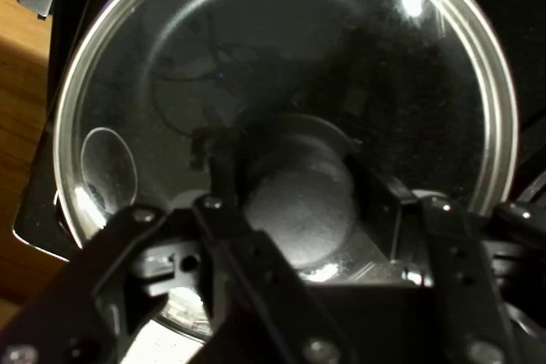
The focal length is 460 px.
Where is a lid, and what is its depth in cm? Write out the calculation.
Position in the image: (295, 17)
Edges: (62, 90), (503, 58)
Size in pixels = √((503 − 62)² + (90 − 58)²) = 442 px
Actual size ≈ 17.4 cm
Distance = focal length × actual size / size in pixels = 460 × 17.4 / 442 = 18.1 cm
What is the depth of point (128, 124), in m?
0.209
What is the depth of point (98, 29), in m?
0.184
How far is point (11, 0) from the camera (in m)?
1.151
